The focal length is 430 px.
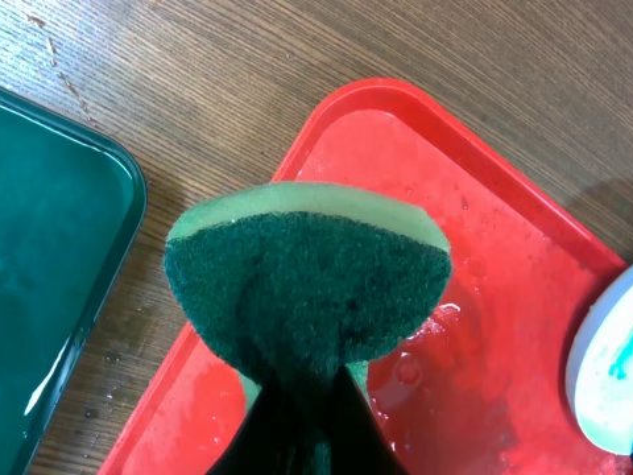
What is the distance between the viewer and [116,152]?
0.201m

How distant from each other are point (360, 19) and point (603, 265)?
0.235 meters

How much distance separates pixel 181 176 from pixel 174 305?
0.225ft

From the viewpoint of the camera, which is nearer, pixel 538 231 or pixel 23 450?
pixel 23 450

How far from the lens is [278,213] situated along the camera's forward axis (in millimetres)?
82

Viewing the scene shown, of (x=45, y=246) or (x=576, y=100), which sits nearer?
(x=45, y=246)

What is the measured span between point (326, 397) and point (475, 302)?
22.3 centimetres

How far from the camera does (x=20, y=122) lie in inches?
7.43

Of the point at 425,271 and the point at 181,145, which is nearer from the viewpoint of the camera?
the point at 425,271

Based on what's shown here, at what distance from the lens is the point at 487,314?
287 millimetres

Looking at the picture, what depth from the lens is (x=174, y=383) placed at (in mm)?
234

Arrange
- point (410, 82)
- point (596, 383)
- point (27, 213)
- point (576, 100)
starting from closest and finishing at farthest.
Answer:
1. point (27, 213)
2. point (410, 82)
3. point (576, 100)
4. point (596, 383)

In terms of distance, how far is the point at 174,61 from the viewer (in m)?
0.208

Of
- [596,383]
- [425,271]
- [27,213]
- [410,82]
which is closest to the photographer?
[425,271]

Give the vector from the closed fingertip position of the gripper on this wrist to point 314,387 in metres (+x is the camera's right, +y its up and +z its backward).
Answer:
(0.001, 0.004, 0.009)

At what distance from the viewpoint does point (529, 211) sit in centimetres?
27.7

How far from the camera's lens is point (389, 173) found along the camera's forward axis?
248 mm

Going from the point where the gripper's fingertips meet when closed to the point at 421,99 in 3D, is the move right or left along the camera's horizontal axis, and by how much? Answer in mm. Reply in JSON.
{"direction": "right", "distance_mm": 58}

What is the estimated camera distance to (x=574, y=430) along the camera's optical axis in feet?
1.091

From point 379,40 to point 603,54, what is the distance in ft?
0.529

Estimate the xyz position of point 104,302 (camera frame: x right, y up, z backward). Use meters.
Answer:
(-0.108, -0.033, -0.216)

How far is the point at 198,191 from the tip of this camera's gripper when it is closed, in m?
0.151

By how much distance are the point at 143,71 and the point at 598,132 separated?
11.37 inches

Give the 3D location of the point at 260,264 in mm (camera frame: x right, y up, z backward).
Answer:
(-11, -5, -85)

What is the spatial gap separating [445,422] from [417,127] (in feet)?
0.655

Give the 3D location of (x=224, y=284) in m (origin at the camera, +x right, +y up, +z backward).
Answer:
(-0.019, -0.010, -0.087)

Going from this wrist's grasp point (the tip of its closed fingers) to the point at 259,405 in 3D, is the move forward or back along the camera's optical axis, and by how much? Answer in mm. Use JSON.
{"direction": "back", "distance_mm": 21}
